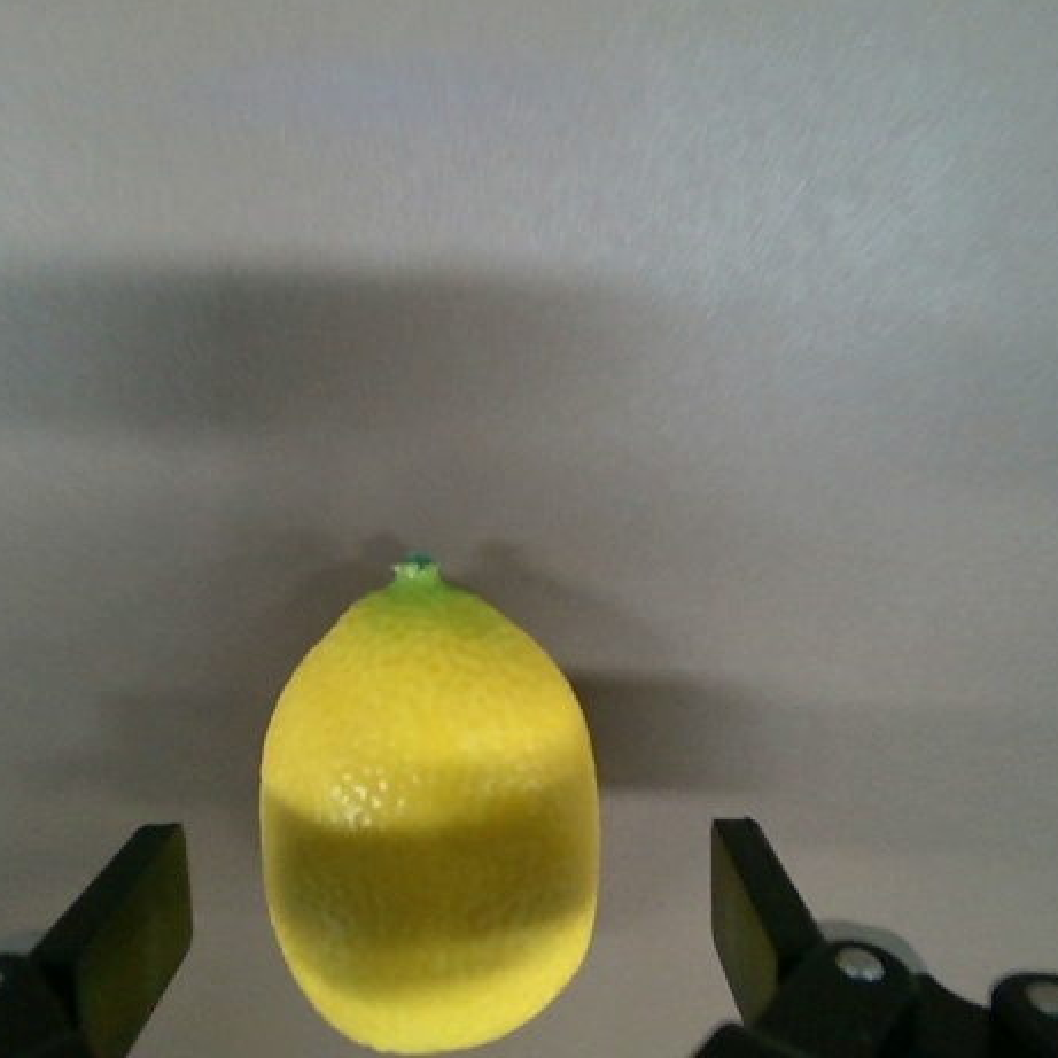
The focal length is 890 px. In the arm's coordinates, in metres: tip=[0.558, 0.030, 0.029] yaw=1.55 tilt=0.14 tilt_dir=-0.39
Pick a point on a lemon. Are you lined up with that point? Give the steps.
Lemon: at (430, 838)
Going straight down, the gripper lands at: (451, 834)
Error right in the picture ≈ 0.000 m
Error up in the picture ≈ 0.016 m
Picture right, in the arm's axes = (cos(yaw), sin(yaw)) = (cos(1.55), sin(1.55)) = (0.021, 1.000)
Picture up, in the arm's axes = (-sin(yaw), cos(yaw)) = (-1.000, 0.021)
Move = error right · picture right + error up · picture up = 0.000 · (0.021, 1.000) + 0.016 · (-1.000, 0.021) = (-0.016, 0.000) m
Goal = tip + move = (0.558, 0.030) + (-0.016, 0.000) = (0.542, 0.030) m
Distance to move = √((-0.016)² + 0.000²) = 0.016 m
Lined up (within 0.02 m)? 0.016 < 0.02, so yes
